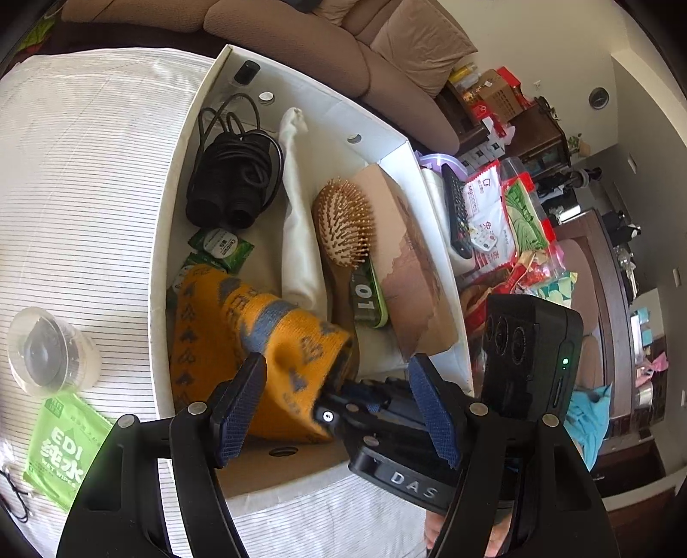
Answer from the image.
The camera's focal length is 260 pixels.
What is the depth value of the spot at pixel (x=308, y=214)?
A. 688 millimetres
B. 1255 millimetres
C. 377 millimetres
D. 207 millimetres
D.
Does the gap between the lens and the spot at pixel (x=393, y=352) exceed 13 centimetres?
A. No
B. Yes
B.
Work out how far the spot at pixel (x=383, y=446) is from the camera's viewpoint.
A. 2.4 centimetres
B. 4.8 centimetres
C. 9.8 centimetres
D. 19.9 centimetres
C.
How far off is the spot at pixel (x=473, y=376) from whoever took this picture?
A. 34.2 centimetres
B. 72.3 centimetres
A.
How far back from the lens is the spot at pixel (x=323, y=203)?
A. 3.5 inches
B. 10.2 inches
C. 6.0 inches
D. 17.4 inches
B.
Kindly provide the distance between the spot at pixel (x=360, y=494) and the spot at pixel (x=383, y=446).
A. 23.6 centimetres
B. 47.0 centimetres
A.
